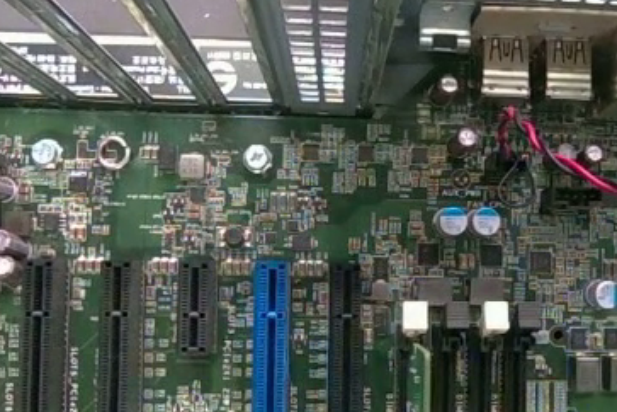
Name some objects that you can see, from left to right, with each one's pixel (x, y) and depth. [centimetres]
black expansion slot: [198, 283]; 18.7 cm
silver cylindrical capacitor: [451, 222]; 18.9 cm

